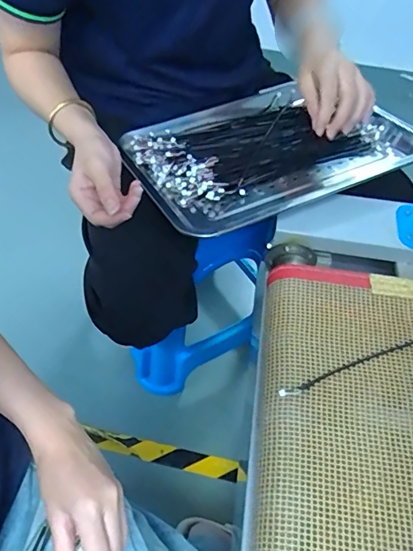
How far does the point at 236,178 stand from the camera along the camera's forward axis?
64.9cm

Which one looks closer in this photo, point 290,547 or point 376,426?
point 290,547

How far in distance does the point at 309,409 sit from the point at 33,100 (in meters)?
0.57

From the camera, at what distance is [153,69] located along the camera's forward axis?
2.299ft

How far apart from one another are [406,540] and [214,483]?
2.024 ft

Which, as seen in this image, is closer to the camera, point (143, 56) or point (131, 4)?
point (131, 4)

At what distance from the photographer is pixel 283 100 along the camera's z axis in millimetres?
817

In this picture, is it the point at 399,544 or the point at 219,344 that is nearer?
the point at 399,544

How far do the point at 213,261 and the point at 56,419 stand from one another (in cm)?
58.3

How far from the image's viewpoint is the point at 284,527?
0.40m

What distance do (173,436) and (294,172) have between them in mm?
660

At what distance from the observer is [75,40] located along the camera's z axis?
2.220 feet

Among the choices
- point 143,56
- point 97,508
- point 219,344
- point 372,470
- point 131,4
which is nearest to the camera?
point 97,508

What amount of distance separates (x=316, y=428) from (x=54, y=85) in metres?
0.58

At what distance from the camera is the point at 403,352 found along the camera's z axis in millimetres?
509

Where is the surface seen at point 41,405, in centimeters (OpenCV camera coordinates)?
(-14.0, 11.0, 38.5)

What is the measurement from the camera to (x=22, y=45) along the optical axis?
667 millimetres

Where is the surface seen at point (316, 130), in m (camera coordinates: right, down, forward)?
(0.150, -0.197, 0.663)

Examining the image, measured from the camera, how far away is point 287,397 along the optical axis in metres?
0.47

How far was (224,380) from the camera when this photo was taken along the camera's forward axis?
1.12m

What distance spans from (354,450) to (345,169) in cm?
40.7

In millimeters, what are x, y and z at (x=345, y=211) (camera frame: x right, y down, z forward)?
(182, -83, 632)

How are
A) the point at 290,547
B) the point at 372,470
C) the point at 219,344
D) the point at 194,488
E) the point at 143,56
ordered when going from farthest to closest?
1. the point at 219,344
2. the point at 194,488
3. the point at 143,56
4. the point at 372,470
5. the point at 290,547
